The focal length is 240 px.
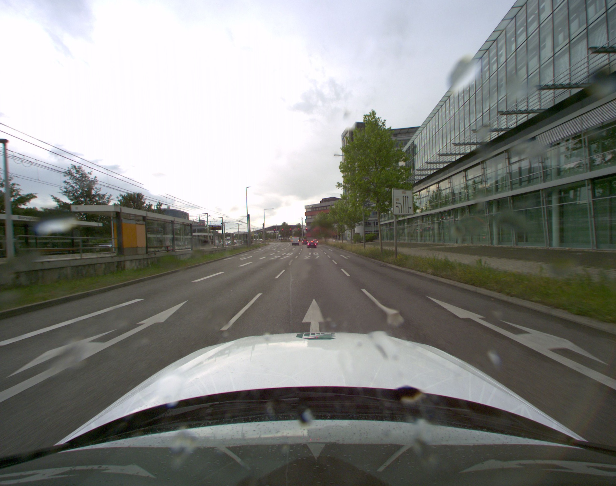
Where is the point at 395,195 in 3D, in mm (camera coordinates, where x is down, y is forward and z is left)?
(-3143, 15817, -5931)

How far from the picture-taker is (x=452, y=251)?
58.2 ft

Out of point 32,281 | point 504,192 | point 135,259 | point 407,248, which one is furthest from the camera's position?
point 407,248

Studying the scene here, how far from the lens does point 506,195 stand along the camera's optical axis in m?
18.3

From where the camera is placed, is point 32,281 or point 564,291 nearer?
point 564,291

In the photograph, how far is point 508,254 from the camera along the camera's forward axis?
13223 mm

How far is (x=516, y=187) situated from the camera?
18415 millimetres

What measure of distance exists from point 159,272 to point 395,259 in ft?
45.1

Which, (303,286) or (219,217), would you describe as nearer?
(303,286)

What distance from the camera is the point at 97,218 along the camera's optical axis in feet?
123

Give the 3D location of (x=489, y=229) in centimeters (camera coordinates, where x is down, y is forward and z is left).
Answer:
(-116, 2082, -1623)

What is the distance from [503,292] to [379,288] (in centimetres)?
315

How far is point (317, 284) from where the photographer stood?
8.47m

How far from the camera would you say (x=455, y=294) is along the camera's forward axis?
259 inches

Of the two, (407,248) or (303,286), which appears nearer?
(303,286)

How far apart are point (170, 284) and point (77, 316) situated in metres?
3.86

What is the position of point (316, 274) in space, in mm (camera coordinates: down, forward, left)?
(1486, 11227, -385)

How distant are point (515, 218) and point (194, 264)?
2438 cm

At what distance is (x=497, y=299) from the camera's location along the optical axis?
5.93 meters

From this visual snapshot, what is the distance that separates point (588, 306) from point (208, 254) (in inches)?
1041

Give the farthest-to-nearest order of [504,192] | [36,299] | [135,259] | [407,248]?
[407,248], [504,192], [135,259], [36,299]

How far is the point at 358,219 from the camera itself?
35.7m

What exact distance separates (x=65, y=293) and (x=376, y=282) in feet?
32.7
